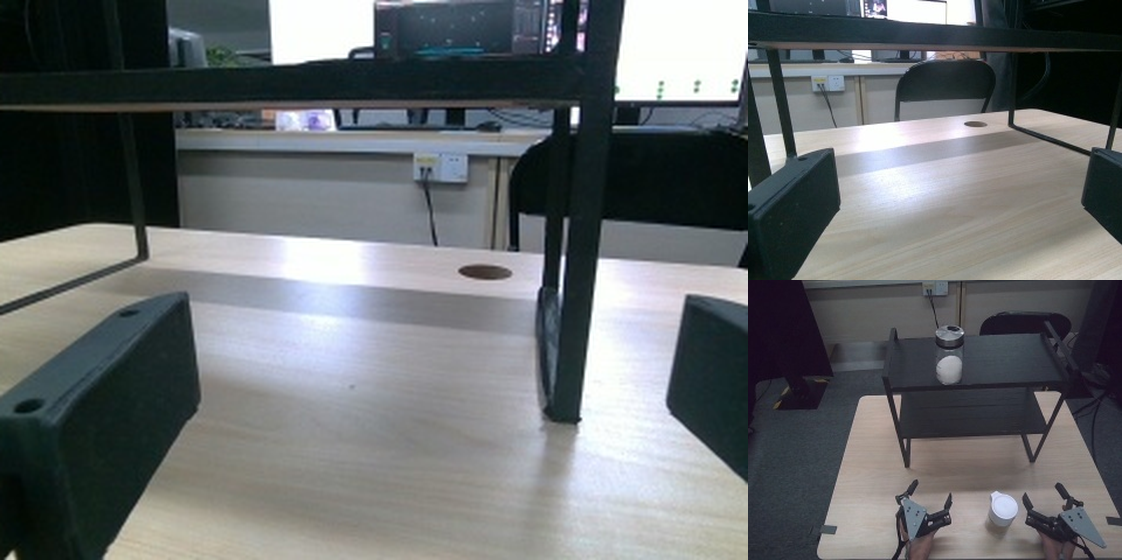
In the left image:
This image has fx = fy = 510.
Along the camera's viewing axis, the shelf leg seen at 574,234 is 267 millimetres out.
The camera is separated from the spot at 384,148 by 1635 millimetres.
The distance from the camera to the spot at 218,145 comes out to 1772 millimetres.
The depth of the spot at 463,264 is 611 millimetres.
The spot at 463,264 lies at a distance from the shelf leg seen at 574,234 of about 344 millimetres.
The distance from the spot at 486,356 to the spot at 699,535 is 185 millimetres.
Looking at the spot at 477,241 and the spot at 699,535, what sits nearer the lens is the spot at 699,535.
